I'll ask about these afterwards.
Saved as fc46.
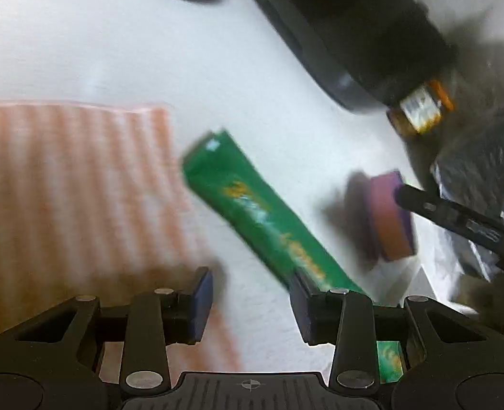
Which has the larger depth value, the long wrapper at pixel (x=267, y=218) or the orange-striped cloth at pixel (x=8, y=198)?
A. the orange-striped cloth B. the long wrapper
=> B
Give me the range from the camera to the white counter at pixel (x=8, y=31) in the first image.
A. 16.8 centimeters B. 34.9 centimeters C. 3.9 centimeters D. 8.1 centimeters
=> A
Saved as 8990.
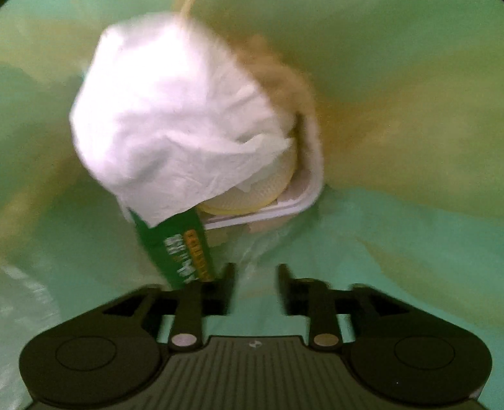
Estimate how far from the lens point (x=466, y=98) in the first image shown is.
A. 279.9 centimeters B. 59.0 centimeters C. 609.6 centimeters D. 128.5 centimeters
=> B
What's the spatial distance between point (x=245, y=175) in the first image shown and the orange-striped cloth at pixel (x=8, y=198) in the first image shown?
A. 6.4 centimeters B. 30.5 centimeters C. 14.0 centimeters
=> C
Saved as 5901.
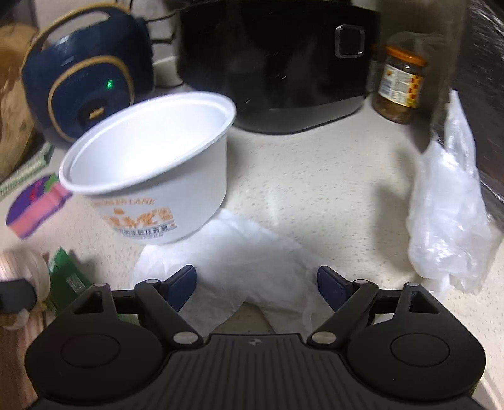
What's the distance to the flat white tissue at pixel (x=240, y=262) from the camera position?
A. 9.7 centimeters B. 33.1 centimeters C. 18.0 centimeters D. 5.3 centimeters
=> C
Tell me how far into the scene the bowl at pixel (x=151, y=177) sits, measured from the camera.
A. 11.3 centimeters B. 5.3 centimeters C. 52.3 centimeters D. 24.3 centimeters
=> A
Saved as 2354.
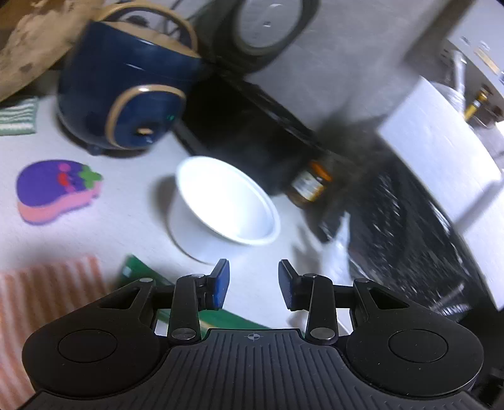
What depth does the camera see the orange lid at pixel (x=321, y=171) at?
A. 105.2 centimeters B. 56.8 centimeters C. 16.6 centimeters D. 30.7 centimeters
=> B
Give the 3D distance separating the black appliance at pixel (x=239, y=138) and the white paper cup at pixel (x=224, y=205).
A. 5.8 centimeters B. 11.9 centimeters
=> B
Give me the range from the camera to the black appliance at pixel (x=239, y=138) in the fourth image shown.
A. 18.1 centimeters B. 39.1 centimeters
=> B
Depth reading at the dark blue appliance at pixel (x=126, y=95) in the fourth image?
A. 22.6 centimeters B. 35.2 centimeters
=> A
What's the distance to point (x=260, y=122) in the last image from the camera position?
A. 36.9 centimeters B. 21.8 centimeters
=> A
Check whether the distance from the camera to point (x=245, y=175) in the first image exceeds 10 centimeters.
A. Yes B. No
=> A
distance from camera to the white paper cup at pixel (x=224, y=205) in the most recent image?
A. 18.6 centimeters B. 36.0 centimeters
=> B
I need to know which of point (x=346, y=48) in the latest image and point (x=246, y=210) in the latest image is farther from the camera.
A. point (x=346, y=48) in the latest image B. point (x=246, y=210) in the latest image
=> A
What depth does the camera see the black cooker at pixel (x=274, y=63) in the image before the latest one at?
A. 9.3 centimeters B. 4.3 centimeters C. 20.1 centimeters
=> C
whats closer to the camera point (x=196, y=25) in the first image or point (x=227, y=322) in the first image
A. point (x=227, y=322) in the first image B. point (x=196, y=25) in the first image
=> A
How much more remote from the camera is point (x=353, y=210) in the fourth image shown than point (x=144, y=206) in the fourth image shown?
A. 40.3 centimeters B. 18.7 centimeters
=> B
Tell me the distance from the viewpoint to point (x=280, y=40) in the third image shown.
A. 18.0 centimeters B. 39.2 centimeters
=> A
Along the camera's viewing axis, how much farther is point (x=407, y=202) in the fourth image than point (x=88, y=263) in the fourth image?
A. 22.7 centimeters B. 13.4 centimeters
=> A
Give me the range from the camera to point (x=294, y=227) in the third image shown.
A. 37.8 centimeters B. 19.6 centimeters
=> B
